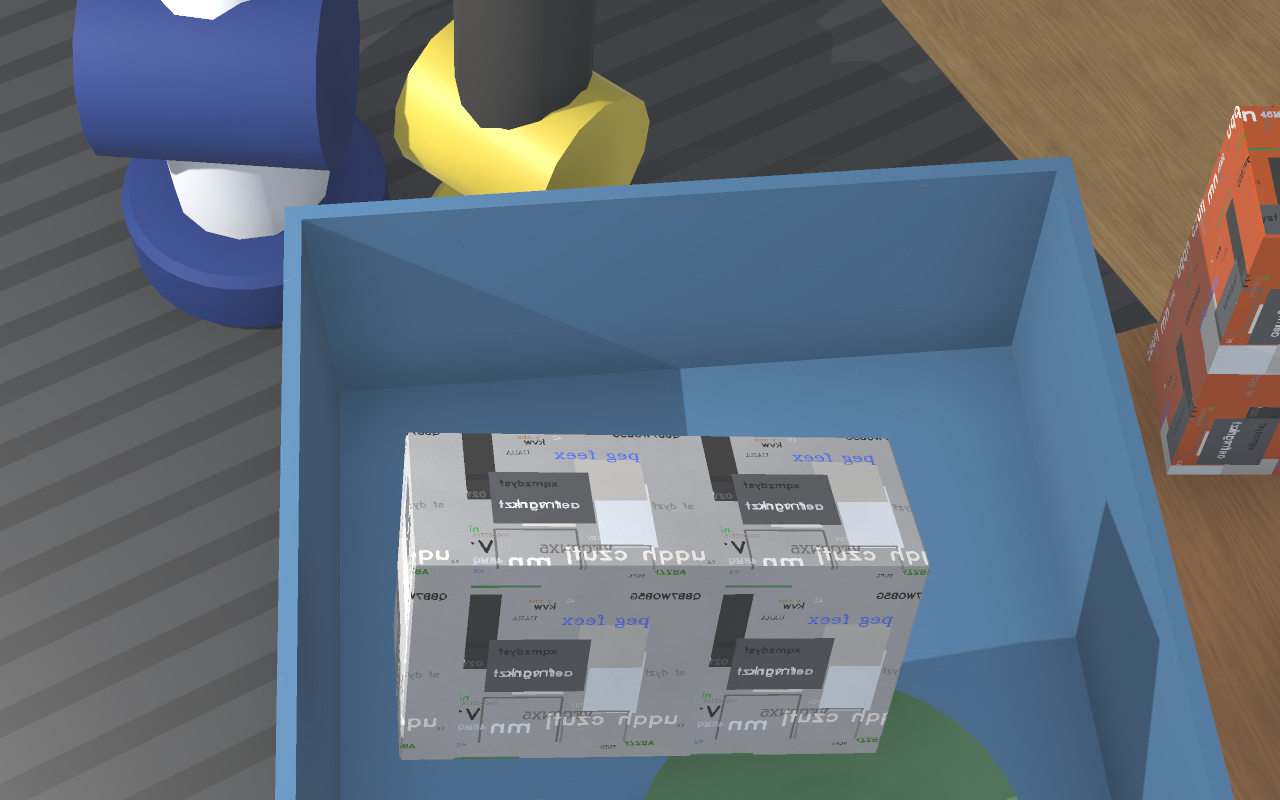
Question: What depth does the camera see point (722, 511) at? Tell me briefly.
Answer: The camera is 26.6 in from point (722, 511).

Question: What depth does the camera see point (421, 651) at? Tell me briefly.
Answer: The camera is 26.1 in from point (421, 651).

Question: What depth does the camera see point (1168, 589) at? Tell me briefly.
Answer: The camera is 27.2 in from point (1168, 589).

